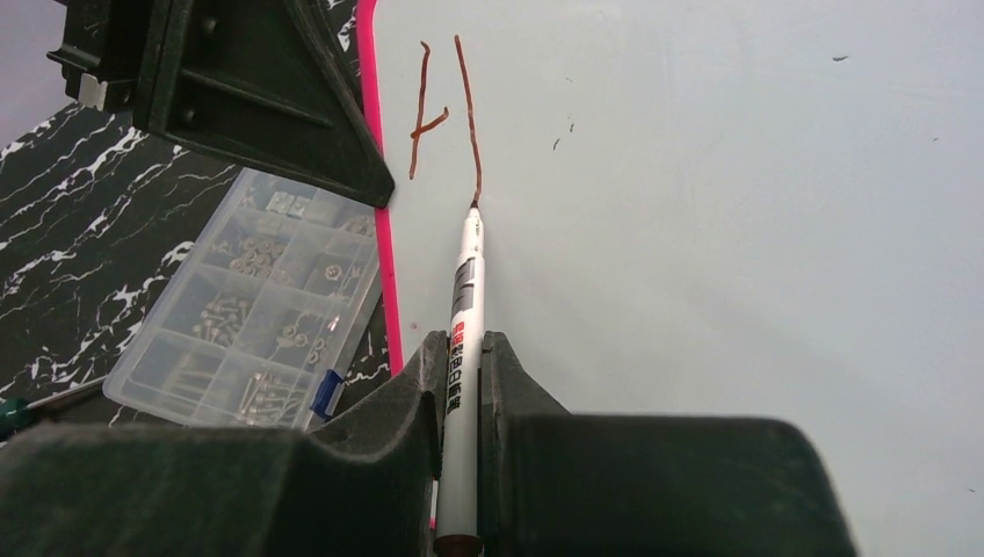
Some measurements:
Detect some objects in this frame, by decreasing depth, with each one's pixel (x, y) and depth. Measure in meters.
- green handle screwdriver: [16, 414], 0.336 m
- clear plastic organizer box: [261, 323], 0.332 m
- whiteboard: [769, 208], 0.179 m

